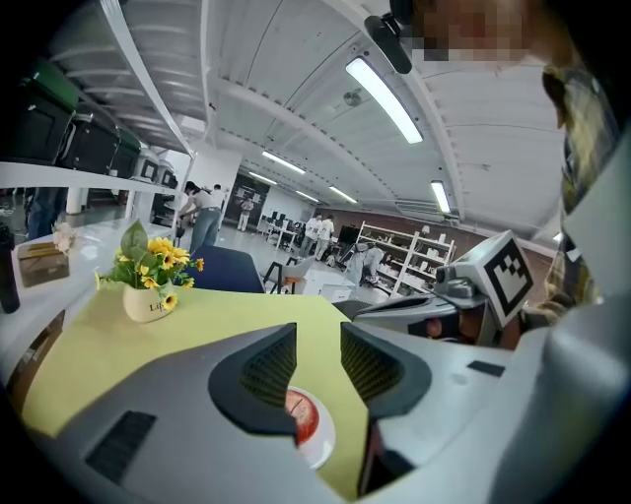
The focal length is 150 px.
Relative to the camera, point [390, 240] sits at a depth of 4.5m.
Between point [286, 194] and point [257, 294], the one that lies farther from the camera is point [286, 194].
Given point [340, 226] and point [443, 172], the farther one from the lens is point [340, 226].
